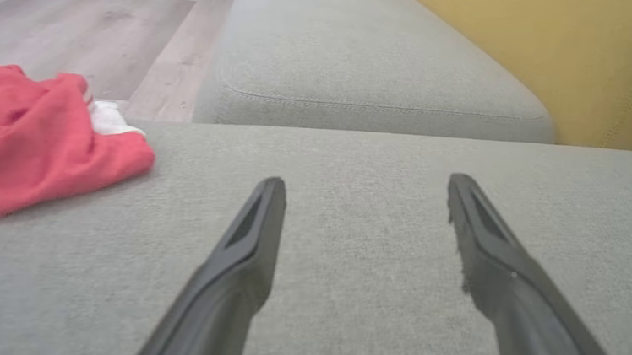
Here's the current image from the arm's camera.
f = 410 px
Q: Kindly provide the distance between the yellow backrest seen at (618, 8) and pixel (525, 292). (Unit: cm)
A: 70.3 cm
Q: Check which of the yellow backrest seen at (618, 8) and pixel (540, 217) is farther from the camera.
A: the yellow backrest seen at (618, 8)
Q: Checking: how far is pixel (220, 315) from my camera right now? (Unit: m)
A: 0.070 m
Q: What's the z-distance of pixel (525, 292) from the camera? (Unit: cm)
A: 6.7 cm
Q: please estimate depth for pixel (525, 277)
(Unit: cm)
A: 7.0 cm
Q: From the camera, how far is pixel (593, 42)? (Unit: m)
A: 0.601 m
